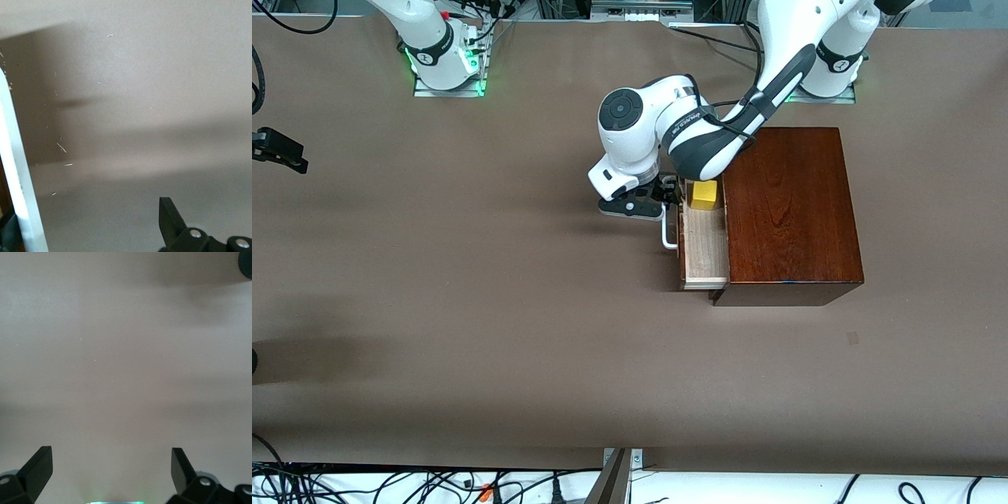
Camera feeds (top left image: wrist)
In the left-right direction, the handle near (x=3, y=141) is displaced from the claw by 0.048 meters to the left.
